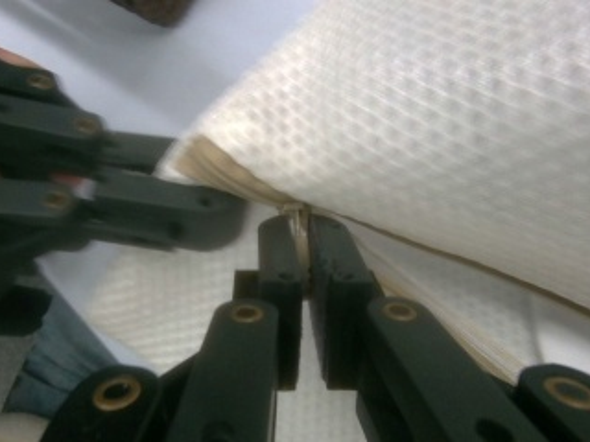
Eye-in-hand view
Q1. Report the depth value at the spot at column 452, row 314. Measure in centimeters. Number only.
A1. 12.8

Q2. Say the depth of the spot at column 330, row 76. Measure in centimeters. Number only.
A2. 10.5

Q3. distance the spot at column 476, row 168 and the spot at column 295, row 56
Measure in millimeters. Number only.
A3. 49

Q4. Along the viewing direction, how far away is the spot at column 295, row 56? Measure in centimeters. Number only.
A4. 8.9

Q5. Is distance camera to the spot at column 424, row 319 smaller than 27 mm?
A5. No

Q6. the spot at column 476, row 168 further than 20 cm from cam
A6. No

